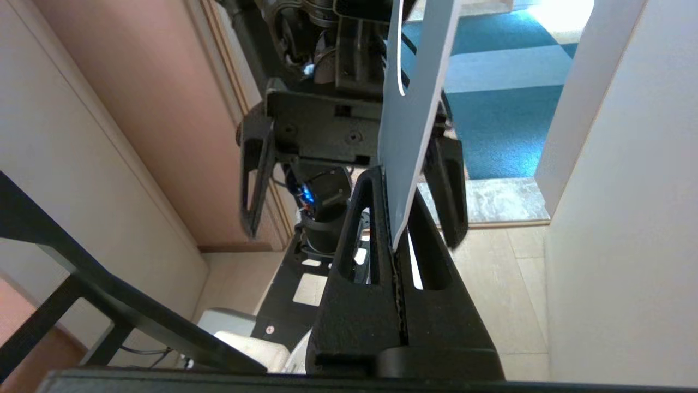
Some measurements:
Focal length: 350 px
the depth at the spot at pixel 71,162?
29.8 inches

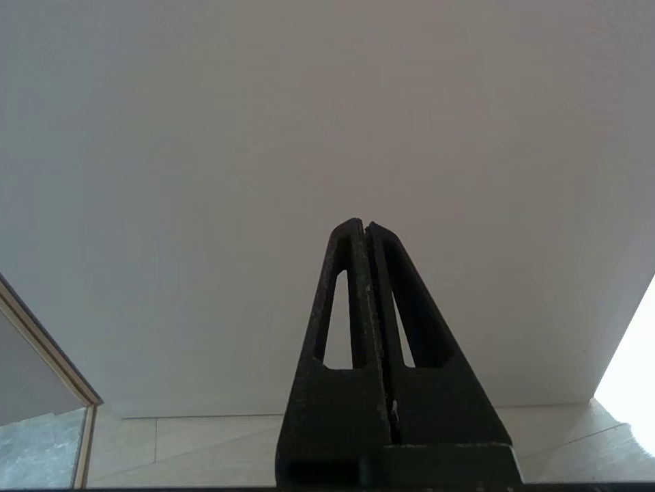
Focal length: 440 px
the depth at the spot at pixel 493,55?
17.4 inches

